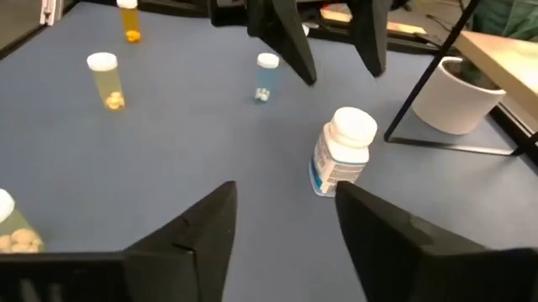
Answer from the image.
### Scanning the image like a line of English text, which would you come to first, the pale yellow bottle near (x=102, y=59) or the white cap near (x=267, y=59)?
the pale yellow bottle

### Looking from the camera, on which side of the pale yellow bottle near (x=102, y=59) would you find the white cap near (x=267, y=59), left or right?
right

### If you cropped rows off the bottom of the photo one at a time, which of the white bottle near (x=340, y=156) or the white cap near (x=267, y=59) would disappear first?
the white bottle

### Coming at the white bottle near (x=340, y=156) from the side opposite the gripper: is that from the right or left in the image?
right

